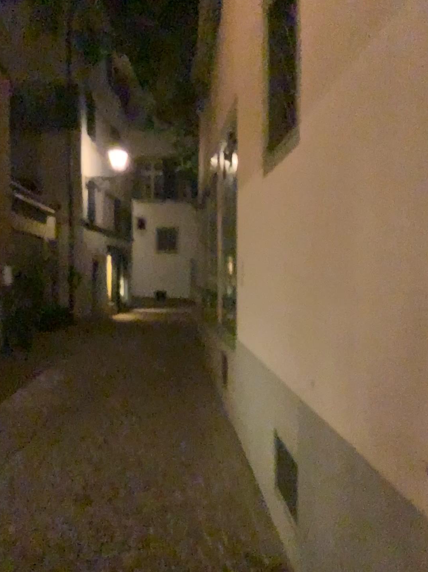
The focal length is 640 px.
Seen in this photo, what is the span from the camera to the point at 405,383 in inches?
65.9

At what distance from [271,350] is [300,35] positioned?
1.74m

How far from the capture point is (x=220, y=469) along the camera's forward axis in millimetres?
4761

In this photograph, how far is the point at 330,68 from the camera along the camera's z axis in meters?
2.45

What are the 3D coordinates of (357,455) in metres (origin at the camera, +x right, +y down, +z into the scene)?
(0.47, 0.55, 2.08)

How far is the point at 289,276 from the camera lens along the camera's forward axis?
325 centimetres

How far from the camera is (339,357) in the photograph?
232 centimetres

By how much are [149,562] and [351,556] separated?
1.48 metres

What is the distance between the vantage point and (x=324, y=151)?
8.38 feet

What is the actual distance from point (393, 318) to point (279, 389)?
1767mm

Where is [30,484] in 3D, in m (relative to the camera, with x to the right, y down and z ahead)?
(-1.30, 1.41, 4.50)

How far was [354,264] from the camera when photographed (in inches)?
85.0

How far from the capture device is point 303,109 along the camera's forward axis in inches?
114

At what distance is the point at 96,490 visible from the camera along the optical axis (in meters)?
4.35

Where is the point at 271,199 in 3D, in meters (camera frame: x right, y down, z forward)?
(0.36, -0.54, 4.02)
